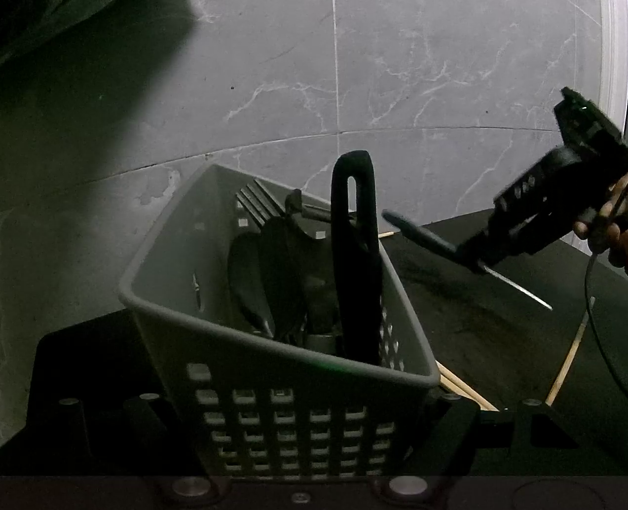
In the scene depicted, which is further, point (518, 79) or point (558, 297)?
point (518, 79)

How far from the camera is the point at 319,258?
0.546 ft

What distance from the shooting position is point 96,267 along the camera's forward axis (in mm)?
327

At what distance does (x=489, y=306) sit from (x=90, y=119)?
0.420 meters

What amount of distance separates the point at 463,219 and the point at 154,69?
47.2cm

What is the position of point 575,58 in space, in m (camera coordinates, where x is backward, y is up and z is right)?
(-0.575, 0.448, 0.570)

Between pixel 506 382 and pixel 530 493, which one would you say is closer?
pixel 530 493

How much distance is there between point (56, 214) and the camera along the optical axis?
286 mm

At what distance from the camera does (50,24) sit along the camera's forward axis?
15.3 centimetres

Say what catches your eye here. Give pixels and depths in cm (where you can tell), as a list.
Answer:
- black table (469,315): 33.5 cm
- grey slotted basket (277,340)
- fork (255,202): 18.1 cm

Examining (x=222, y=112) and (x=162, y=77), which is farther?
(x=222, y=112)

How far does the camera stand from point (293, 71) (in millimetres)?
346

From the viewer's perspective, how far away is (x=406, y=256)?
0.440m

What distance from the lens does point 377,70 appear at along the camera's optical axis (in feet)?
1.279

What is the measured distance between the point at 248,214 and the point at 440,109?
38.6 cm

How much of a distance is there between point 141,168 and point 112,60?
0.109 m

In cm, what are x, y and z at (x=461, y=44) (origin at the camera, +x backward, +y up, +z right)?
(-42.6, 29.8, 20.3)

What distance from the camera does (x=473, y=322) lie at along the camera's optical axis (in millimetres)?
325
